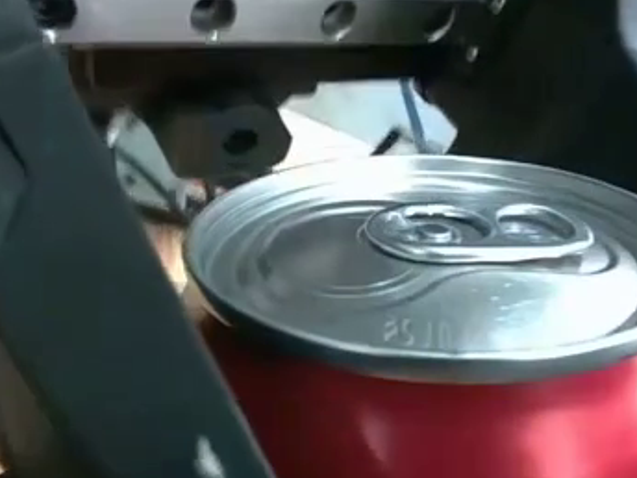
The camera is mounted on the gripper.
(1) In this image, how far are the gripper's fingertips from the red canned beverage at (456, 336)? In m, please.
Solution: 0.050
